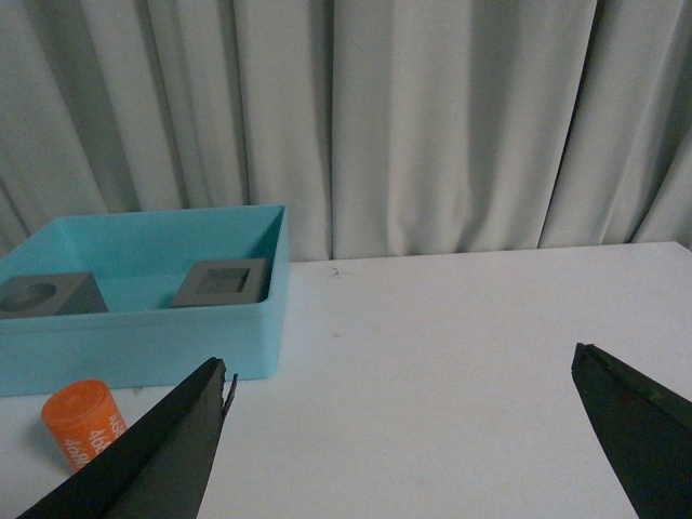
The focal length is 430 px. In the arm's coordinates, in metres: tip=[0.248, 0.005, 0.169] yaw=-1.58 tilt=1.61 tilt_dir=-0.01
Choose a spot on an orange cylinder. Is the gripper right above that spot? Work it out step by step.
Orange cylinder: at (84, 422)
Where the gripper would land: below the image
Error right in the image: about -0.208 m
Error up in the image: about 0.147 m
Image right, in the arm's axes = (cos(yaw), sin(yaw)) = (cos(-1.58), sin(-1.58)) = (-0.009, -1.000)
Image up, in the arm's axes = (-sin(yaw), cos(yaw)) = (1.000, -0.009)
Move = error right * image right + error up * image up = -0.208 * (-0.009, -1.000) + 0.147 * (1.000, -0.009) = (0.149, 0.207) m
Target = tip + move = (0.248, 0.005) + (0.149, 0.207) = (0.397, 0.212) m
Distance to move = sqrt(0.149^2 + 0.207^2) = 0.255 m
Lined up (within 0.02 m)? 0.255 >= 0.02, so no
